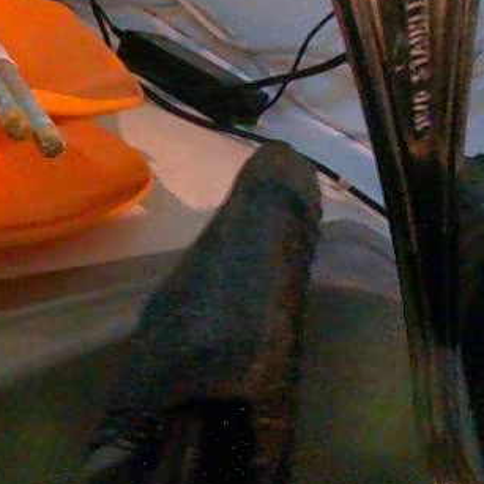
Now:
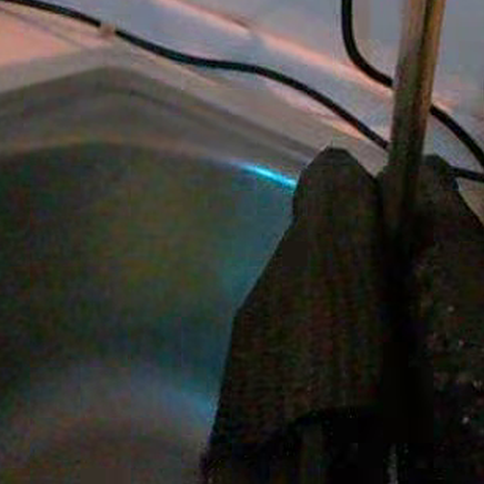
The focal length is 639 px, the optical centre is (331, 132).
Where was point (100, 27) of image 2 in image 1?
[338, 181]
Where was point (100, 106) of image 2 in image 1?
[347, 254]
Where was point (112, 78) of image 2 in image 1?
[352, 229]
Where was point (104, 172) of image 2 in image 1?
[350, 314]
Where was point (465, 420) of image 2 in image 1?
on the gripper
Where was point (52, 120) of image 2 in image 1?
[317, 260]
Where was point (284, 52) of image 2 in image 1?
out of view
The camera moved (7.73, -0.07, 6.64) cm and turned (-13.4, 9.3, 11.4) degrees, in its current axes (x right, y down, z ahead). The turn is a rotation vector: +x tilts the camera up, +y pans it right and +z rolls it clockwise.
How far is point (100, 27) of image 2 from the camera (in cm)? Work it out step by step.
Match in image 1: (338, 181)
Lens distortion: small
With the camera's turn undone = (338, 181) rotated by (13.4, -9.3, -11.4) degrees = (228, 39)
Parallax in x = 228 − 100 = 128 px
Pixels from centre = 228 − 331 = -103 px
Depth = (focal length × move right − pixels from centre × move ahead) / parallax = (639 × 7.73 − (-103) × 6.64) / 128 = (4939.47 − (-683.92)) / 128 = 5623.39 / 128 = 43.9 cm
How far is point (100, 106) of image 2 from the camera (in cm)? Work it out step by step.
Match in image 1: (347, 254)
Lens distortion: small
With the camera's turn undone = (347, 254) rotated by (13.4, -9.3, -11.4) degrees = (252, 109)
Parallax in x = 252 − 100 = 152 px
Pixels from centre = 252 − 331 = -79 px
Depth = (focal length × move right − pixels from centre × move ahead) / parallax = (639 × 7.73 − (-79) × 6.64) / 152 = (4939.47 − (-524.56)) / 152 = 5464.03 / 152 = 35.9 cm
